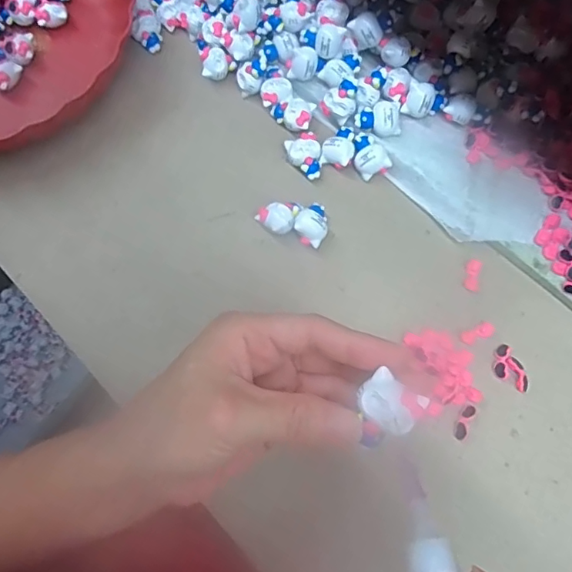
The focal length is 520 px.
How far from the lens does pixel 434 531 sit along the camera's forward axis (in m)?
0.34

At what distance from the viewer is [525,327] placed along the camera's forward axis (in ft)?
1.21

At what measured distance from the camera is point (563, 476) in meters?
0.34

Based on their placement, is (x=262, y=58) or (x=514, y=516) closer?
(x=514, y=516)

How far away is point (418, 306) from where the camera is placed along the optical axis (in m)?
0.38

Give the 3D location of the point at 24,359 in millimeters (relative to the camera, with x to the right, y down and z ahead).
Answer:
(-530, 148, 1059)

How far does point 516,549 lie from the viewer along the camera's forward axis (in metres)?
0.34

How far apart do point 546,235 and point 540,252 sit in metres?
0.01

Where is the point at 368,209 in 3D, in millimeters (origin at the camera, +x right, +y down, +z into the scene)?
(64, -60, 400)

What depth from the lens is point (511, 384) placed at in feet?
1.17

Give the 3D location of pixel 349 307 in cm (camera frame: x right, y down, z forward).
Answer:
(4.6, 1.5, 37.6)

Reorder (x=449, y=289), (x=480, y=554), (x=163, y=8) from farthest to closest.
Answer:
(x=163, y=8) → (x=449, y=289) → (x=480, y=554)

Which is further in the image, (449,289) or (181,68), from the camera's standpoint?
(181,68)

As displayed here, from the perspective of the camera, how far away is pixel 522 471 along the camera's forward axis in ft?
1.14

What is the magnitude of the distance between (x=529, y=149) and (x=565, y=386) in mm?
170

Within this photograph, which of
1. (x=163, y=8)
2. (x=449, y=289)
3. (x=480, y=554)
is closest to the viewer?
(x=480, y=554)

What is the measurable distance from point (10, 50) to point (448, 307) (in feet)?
1.33

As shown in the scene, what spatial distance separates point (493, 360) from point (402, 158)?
161mm

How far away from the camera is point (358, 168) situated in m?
0.39

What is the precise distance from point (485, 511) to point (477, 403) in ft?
0.22

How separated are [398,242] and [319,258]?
0.06m

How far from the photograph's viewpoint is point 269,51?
0.41 metres

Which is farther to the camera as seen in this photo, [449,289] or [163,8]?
[163,8]
